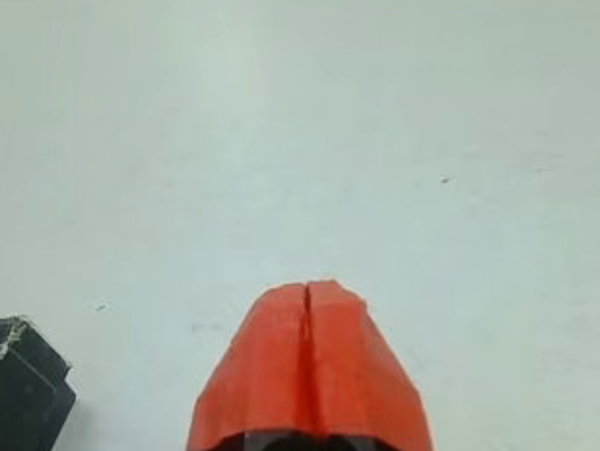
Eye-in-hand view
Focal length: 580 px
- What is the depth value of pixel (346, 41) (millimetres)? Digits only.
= 382
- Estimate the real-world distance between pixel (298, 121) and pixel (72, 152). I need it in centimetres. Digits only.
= 12
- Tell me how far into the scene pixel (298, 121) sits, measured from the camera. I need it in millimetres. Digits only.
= 314
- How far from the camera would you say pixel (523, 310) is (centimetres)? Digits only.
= 19
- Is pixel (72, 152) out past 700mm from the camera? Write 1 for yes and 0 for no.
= 0
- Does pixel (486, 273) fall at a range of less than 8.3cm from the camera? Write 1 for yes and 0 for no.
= 0
